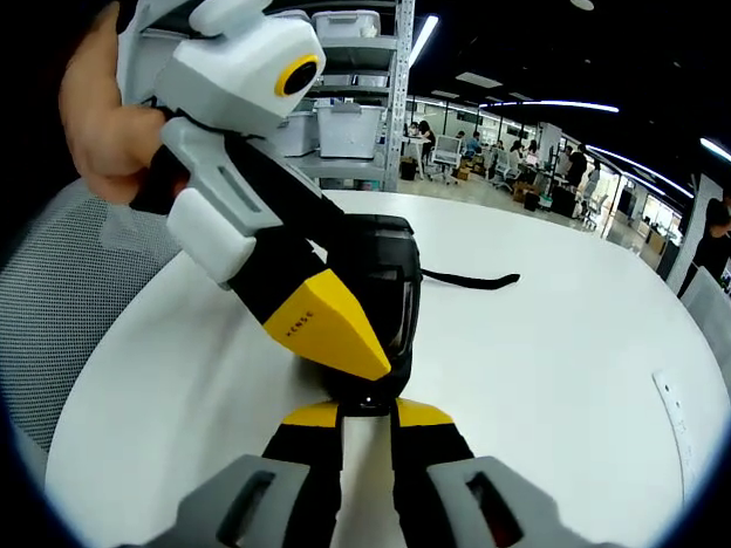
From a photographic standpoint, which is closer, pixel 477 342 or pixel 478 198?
pixel 477 342

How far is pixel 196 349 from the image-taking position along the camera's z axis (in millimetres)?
143

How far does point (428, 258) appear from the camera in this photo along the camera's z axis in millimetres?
266

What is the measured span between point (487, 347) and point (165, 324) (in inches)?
10.30

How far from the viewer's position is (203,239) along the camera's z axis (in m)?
0.065

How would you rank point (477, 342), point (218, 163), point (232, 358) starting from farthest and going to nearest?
point (477, 342), point (232, 358), point (218, 163)

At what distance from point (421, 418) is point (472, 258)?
232mm

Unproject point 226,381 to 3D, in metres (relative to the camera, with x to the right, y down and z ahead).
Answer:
(-0.088, 0.066, 0.128)

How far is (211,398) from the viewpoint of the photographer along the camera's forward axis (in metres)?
0.115

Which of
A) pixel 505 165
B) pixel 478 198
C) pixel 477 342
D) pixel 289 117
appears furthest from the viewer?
pixel 505 165

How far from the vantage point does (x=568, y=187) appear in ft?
11.061

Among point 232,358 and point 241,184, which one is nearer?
point 241,184

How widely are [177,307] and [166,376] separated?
0.077 meters

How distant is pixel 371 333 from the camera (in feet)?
0.299

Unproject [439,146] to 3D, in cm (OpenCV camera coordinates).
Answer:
(120.2, -209.1, 354.8)

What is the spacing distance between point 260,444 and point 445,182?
4431 mm

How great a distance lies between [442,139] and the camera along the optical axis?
3.488 meters

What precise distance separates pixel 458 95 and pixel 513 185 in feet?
9.267

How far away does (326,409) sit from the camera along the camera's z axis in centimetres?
9.1

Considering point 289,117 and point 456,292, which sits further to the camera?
point 289,117

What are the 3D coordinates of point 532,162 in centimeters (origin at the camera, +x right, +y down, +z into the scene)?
(336.9, -232.2, 382.8)

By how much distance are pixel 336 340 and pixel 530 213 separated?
4.131 meters

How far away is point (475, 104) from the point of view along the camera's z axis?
4616 millimetres
